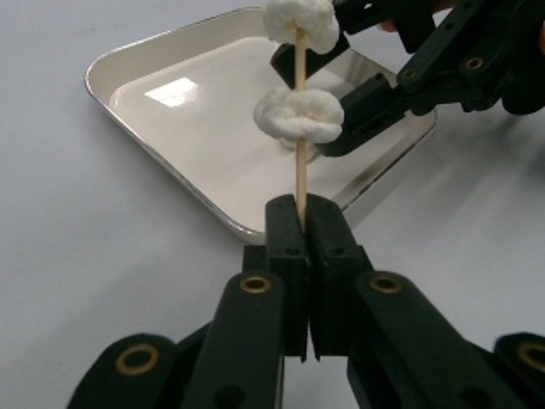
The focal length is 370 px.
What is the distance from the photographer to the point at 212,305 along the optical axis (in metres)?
0.14

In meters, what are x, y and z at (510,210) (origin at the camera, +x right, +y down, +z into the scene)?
(0.125, 0.003, 0.197)

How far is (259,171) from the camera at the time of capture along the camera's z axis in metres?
0.18

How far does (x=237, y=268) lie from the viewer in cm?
15.1

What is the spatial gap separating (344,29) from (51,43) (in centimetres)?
17.8

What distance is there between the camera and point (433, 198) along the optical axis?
0.637 feet

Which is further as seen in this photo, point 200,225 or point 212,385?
point 200,225

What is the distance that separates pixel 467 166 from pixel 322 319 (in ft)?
0.58

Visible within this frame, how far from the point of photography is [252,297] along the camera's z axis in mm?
66

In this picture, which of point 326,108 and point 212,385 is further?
point 326,108

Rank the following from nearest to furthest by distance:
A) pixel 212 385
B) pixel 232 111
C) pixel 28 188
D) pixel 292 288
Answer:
pixel 212 385 → pixel 292 288 → pixel 28 188 → pixel 232 111

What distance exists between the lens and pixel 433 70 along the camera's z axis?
5.63 inches

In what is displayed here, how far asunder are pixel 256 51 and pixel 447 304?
192 millimetres

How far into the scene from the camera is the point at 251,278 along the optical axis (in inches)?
2.79

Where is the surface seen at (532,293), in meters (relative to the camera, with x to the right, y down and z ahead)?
(0.115, 0.040, 0.166)

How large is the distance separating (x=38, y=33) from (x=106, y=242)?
6.67 inches

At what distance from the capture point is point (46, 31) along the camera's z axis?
0.23 meters

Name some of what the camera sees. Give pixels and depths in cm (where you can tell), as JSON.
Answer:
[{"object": "tray", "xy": [157, 72], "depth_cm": 21.8}, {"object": "thin wooden skewer", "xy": [300, 162]}]
